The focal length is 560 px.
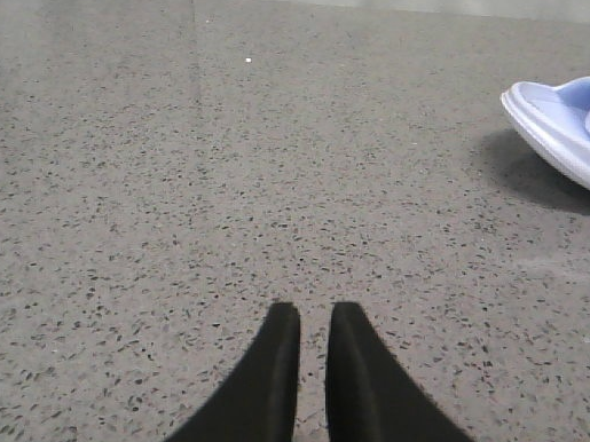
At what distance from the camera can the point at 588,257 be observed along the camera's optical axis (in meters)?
0.240

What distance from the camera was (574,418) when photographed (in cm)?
17.5

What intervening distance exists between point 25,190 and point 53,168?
21 mm

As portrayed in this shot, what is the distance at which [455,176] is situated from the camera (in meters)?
0.293

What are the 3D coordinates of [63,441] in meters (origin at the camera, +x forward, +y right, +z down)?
(0.165, -0.064, 0.061)

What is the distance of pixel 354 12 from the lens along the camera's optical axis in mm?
565

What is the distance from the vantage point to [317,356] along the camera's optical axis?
0.191 meters

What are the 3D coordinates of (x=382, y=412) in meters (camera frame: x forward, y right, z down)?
(0.077, 0.012, 0.025)

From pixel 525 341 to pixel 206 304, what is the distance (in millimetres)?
114

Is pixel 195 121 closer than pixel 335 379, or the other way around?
pixel 335 379

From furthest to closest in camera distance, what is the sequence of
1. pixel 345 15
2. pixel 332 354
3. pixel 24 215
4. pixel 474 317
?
1. pixel 345 15
2. pixel 24 215
3. pixel 474 317
4. pixel 332 354

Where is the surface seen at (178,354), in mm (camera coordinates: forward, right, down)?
(190, -38, 43)

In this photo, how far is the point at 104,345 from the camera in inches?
7.58

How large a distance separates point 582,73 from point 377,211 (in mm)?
284

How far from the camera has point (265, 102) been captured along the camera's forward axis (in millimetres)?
363

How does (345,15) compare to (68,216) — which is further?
(345,15)

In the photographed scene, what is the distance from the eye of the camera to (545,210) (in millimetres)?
269

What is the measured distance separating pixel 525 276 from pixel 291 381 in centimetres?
17.1

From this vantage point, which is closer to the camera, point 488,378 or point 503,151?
point 488,378

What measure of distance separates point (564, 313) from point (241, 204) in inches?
5.59

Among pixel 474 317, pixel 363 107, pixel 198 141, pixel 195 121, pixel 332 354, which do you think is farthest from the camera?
pixel 363 107

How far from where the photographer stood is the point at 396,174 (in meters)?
0.293

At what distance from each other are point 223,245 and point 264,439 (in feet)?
0.560
